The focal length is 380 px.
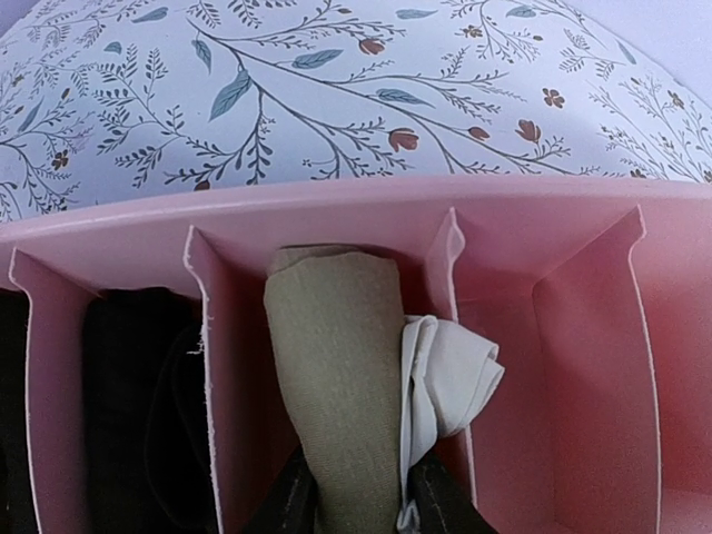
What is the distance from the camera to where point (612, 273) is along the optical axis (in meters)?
0.099

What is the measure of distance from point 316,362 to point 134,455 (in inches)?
2.81

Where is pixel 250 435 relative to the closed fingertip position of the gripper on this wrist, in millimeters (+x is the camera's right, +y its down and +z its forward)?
(-33, -2, 7)

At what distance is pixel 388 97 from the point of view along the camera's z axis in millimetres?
191

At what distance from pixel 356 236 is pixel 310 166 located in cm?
9.7

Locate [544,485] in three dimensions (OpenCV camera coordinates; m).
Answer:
(0.080, 0.095, 0.129)

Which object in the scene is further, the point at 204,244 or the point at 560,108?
the point at 560,108

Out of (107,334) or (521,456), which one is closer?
(107,334)

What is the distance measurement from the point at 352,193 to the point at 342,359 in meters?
0.034

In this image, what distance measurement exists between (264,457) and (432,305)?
0.239 feet

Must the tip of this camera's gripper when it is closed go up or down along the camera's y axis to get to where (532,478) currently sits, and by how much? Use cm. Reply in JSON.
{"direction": "down", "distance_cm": 3.8}

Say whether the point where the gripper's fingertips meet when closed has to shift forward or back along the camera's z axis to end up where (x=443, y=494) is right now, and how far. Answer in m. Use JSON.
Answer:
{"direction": "back", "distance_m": 0.028}

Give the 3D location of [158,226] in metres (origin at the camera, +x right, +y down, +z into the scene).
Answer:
(-0.045, -0.009, 0.078)

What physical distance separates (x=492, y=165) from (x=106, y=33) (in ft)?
0.967

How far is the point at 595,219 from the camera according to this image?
9.3 cm

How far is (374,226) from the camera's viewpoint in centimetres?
8.7

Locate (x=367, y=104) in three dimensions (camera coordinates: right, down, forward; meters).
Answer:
(0.005, -0.085, 0.189)

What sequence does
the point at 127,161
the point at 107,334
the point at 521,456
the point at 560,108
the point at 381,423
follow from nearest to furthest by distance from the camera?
the point at 381,423
the point at 107,334
the point at 521,456
the point at 127,161
the point at 560,108

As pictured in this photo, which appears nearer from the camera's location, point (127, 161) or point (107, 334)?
point (107, 334)

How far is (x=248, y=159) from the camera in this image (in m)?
0.175

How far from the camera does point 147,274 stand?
0.334 ft

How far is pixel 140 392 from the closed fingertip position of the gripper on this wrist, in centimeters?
7.0

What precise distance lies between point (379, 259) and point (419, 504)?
0.056m

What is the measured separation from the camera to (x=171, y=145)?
0.582 ft

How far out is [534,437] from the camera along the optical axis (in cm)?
13.6

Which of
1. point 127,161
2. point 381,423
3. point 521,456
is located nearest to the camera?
point 381,423

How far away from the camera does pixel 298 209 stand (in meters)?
0.078
